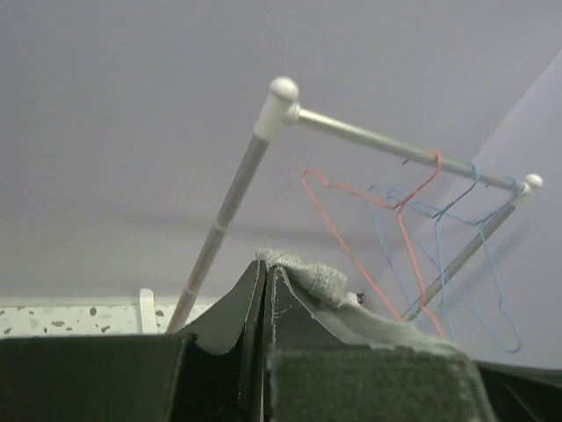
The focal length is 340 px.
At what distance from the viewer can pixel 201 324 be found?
8.1 cm

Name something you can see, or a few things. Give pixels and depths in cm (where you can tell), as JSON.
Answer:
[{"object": "rail", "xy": [395, 145], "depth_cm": 44.7}, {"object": "blue hangers", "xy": [492, 290]}]

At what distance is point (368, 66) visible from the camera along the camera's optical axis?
1.933ft

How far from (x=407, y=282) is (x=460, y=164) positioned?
0.466m

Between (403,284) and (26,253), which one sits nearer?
(26,253)

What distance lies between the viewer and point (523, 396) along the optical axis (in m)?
0.237

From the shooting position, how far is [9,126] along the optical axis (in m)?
0.469

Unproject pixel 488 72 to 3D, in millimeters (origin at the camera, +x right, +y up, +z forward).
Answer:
(413, 288, 691)

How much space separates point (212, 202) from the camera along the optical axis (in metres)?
0.672

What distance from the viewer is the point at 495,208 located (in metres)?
0.784

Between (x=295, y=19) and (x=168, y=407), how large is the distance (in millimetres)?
561

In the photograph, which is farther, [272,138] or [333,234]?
[333,234]

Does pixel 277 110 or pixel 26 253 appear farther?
pixel 26 253

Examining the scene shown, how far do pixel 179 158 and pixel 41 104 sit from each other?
204 mm

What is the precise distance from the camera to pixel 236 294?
0.103 metres

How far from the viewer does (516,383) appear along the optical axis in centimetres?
24.0

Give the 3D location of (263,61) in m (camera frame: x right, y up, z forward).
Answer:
(-0.035, 0.235, 0.526)

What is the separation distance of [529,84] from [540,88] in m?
0.036
